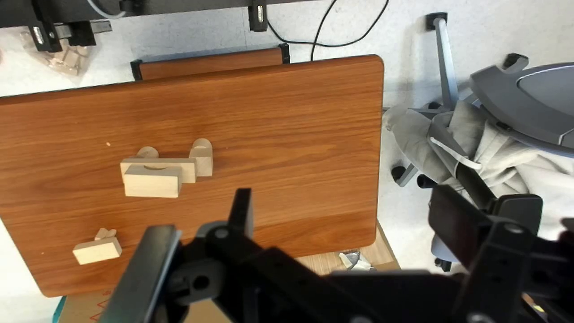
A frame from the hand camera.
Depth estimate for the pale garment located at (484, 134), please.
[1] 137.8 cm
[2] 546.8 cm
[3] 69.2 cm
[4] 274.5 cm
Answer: 3
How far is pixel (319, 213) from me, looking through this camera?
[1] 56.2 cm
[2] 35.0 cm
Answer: 1
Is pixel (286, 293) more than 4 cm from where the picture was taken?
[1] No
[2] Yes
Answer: 2
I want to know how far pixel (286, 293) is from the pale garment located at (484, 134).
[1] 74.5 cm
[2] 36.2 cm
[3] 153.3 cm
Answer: 1
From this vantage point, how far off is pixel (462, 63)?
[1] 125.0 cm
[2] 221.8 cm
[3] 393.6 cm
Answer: 1
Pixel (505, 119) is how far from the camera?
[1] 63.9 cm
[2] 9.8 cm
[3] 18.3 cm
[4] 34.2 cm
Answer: 1
